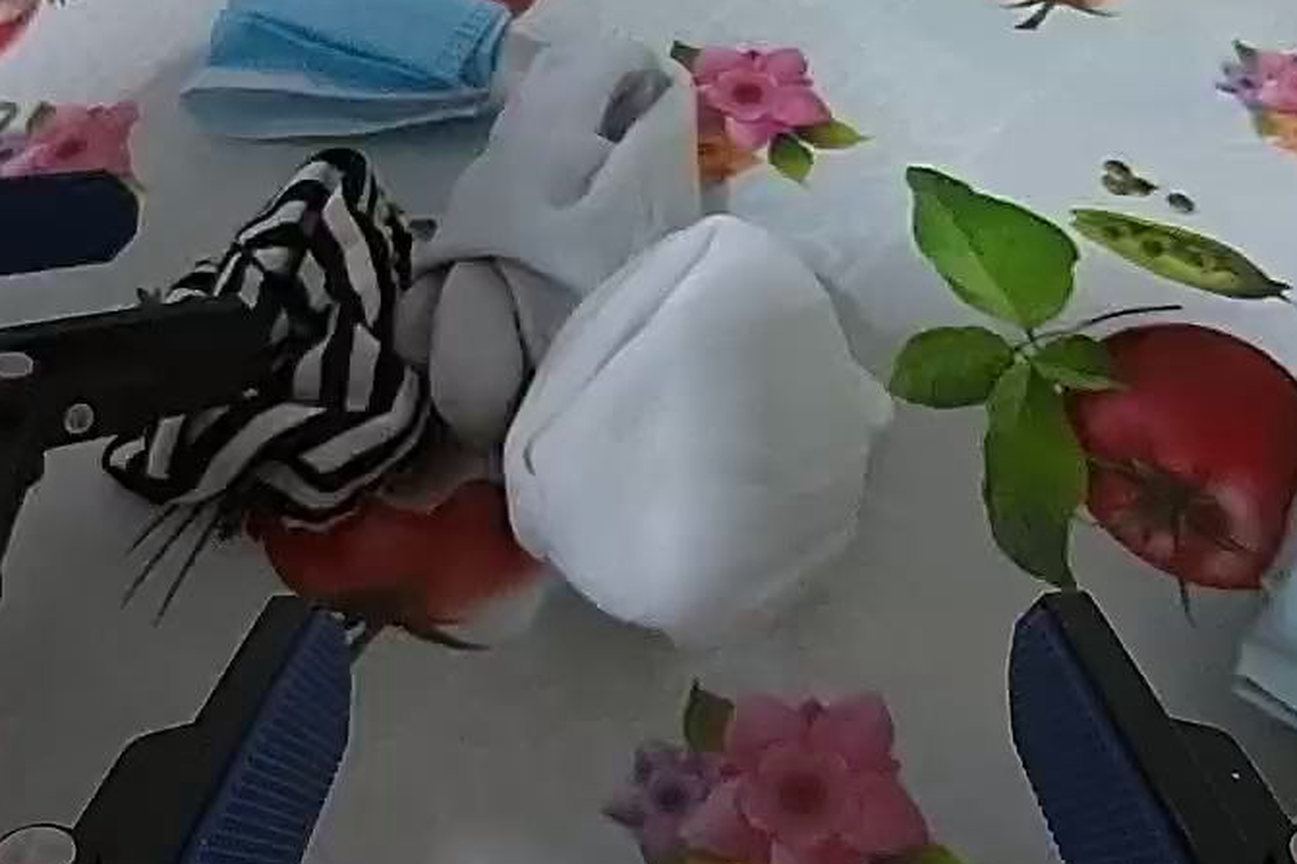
**Question:** In the camera image, is the white cloth at pixel <691, 441> up or down from the striped cloth at pixel <325, 250>?
**Answer:** down

**Question:** Which way across the photo must the white cloth at pixel <691, 441> be dragged so that it reaches the striped cloth at pixel <325, 250>? Answer right or left.
**Answer:** left

**Question:** Is the white cloth at pixel <691, 441> narrow enough for gripper fingers that max out at 0.1 m?
**Answer:** yes

